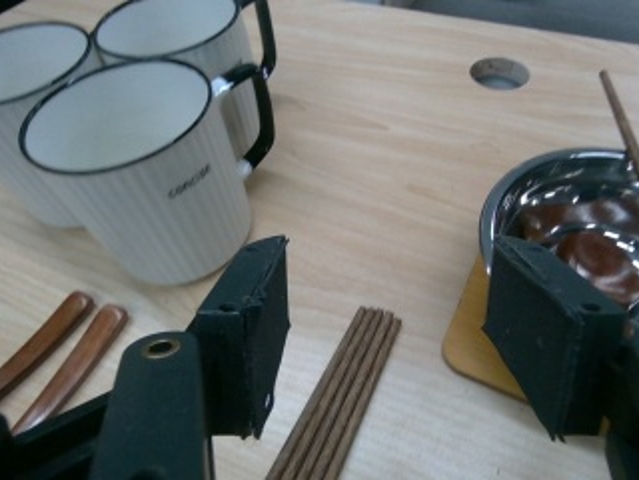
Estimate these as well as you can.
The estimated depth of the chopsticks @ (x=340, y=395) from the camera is 21 cm.
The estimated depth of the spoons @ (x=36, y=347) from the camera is 24 cm.
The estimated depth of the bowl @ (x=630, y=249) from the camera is 22 cm.
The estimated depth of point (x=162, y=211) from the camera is 21 cm.
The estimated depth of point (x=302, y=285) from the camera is 25 cm.
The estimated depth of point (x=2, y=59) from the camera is 27 cm.
